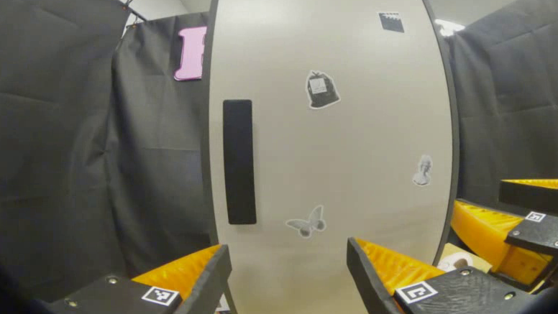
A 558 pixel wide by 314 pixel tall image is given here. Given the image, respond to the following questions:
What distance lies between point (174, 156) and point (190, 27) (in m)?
0.819

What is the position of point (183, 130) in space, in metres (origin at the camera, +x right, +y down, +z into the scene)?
(-0.438, -0.128, 0.986)

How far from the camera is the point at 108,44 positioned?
85.3 centimetres

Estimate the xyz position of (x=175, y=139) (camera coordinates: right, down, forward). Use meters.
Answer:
(-0.471, -0.081, 0.974)

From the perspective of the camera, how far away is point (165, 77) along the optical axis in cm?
99.5

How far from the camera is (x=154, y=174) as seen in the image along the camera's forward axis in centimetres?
93.7

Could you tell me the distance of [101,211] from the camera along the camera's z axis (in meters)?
0.802

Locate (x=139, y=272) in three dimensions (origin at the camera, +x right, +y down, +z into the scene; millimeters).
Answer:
(-697, 703, 871)

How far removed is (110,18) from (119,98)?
0.570 metres

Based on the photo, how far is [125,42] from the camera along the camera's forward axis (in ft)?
3.142

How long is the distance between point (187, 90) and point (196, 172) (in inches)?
17.86

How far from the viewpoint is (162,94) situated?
3.228 ft

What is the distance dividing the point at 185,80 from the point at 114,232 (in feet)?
3.078

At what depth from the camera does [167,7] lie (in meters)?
1.844

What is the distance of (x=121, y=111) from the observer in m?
0.926

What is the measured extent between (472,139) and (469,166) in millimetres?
164

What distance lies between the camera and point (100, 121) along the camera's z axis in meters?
0.851

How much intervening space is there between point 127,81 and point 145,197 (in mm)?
672
